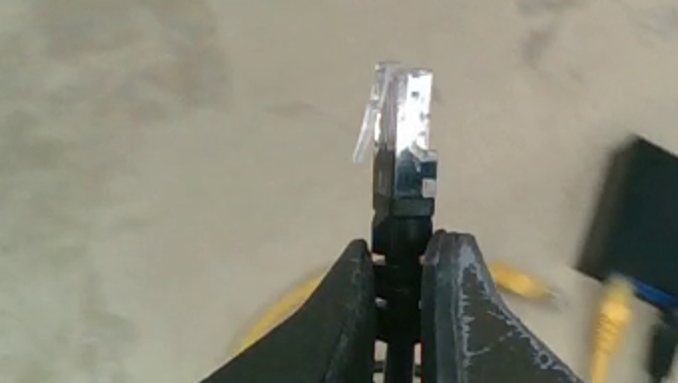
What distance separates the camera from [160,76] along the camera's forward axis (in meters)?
0.394

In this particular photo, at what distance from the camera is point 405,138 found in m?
0.139

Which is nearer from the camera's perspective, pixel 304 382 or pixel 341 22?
pixel 304 382

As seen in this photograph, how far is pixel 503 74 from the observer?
42.3cm

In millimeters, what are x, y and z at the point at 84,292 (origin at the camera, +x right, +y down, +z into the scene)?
(-99, 39, 364)

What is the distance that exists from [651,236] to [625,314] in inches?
1.47

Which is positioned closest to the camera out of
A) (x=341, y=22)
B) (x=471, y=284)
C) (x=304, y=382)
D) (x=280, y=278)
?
(x=304, y=382)

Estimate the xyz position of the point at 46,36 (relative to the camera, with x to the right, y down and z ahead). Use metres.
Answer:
(-0.126, -0.068, 0.391)

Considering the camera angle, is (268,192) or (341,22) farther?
(341,22)

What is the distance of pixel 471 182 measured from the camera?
1.324ft

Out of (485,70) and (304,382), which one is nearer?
(304,382)

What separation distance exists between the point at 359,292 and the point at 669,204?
0.306 meters

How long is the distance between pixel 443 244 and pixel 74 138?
272 mm

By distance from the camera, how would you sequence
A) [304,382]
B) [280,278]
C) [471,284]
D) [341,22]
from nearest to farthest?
[304,382] < [471,284] < [280,278] < [341,22]

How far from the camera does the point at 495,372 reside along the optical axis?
0.092m

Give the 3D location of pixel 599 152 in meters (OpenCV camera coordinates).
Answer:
(0.131, -0.019, 0.419)

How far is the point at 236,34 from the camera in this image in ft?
1.330

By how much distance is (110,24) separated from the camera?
1.304 ft

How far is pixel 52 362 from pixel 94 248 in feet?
0.150

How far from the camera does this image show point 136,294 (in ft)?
1.205

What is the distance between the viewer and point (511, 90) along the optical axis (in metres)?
0.420

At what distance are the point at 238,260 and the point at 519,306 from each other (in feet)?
0.417

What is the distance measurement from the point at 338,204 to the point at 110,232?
0.312ft
